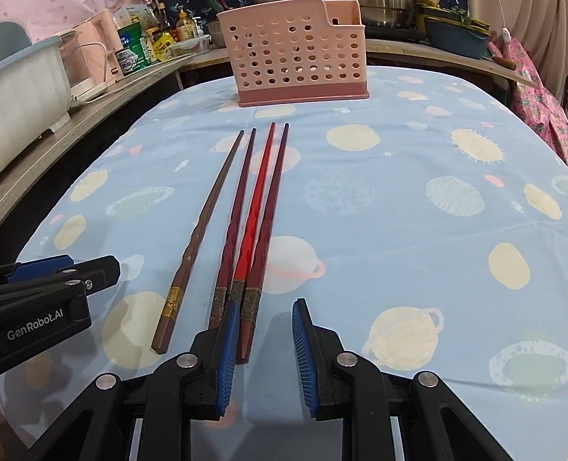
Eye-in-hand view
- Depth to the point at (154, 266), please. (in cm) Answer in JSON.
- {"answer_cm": 16.7}
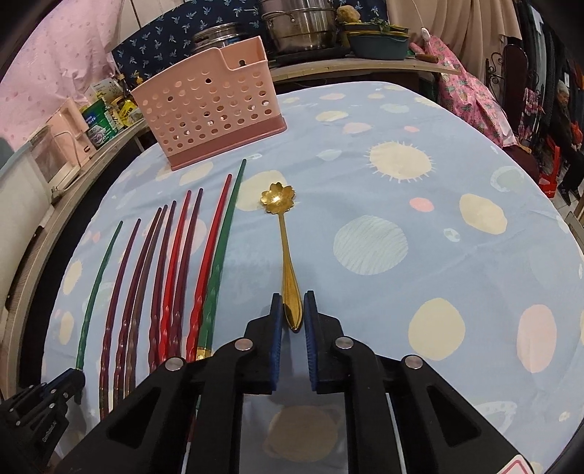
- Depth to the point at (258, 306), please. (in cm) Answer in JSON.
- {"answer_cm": 13.6}
